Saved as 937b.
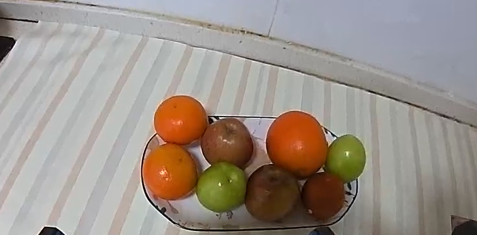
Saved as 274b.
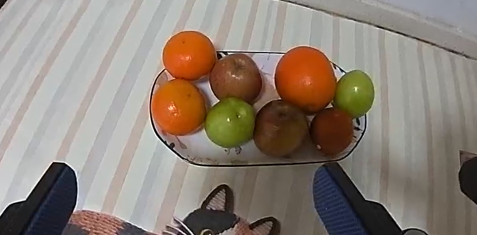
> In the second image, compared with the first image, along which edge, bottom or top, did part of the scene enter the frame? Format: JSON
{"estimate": "bottom"}
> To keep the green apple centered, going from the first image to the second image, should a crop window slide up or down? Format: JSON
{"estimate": "up"}
